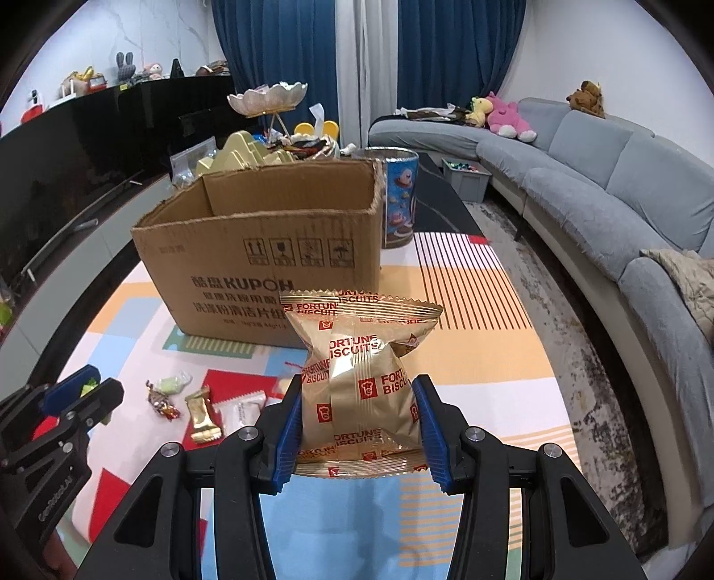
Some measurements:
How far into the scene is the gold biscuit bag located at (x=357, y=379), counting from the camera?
The depth is 9.0 centimeters.
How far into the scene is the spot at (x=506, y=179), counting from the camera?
The depth is 120.8 centimeters.
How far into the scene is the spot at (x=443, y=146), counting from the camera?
The depth is 156.7 centimeters.
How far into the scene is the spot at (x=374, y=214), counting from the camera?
The depth is 16.8 centimeters.
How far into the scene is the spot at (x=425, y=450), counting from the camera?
The depth is 8.6 centimeters.
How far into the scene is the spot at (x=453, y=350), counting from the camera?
The depth is 27.1 centimeters.
